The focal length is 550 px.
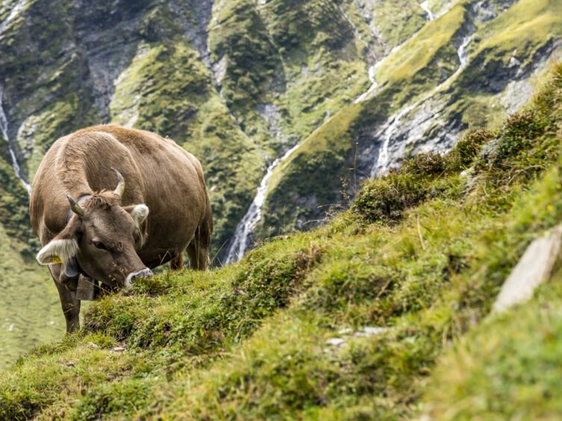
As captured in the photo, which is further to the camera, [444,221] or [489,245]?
[444,221]

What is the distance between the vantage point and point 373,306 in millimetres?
5884

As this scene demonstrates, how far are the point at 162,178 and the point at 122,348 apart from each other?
8931 millimetres

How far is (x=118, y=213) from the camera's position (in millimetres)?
12167

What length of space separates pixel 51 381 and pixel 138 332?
1.56 metres

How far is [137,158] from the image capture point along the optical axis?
1628 centimetres

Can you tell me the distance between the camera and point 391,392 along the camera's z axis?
4.70 metres

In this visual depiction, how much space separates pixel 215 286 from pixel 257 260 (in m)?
1.63

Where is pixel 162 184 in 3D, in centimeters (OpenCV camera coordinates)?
(-369, -81, 1684)

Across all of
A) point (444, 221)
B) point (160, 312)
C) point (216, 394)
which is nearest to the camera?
point (216, 394)

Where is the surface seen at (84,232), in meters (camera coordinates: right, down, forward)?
(-4.36, 0.49, 11.88)

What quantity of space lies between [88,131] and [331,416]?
12915mm

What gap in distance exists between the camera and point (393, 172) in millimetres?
9481

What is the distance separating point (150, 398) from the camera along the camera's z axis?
615cm

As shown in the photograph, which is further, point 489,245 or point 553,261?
point 489,245

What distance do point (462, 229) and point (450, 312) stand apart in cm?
175

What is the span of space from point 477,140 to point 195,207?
431 inches

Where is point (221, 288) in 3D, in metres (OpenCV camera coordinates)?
(-1.01, 1.30, 9.22)

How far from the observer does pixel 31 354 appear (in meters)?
10.4

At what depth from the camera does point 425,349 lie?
4.81 m

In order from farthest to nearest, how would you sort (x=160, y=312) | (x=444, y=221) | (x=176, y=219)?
(x=176, y=219), (x=160, y=312), (x=444, y=221)

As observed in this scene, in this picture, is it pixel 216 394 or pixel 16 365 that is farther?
pixel 16 365

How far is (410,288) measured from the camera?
230 inches
